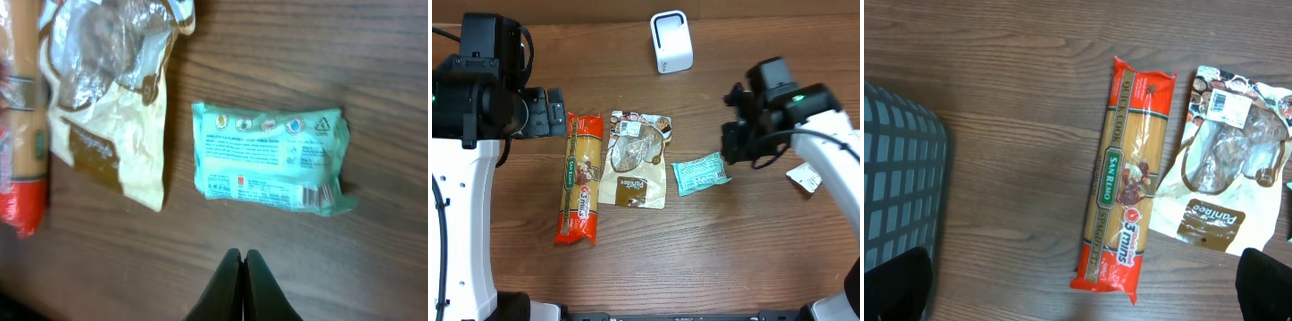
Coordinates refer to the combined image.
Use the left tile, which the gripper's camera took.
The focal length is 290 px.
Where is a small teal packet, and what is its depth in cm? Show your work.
Pixel: (271, 159)
Edge pixels: (195, 155), (342, 162)
Size in pixels = √((342 − 195)² + (162 − 155)²) = 147 px
True size ≈ 10.9 cm
Depth = focal length × true size ÷ size in pixels = 290 × 10.9 ÷ 147 = 21.5 cm
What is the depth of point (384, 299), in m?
0.22
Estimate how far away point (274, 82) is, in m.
0.21
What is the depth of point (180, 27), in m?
0.21
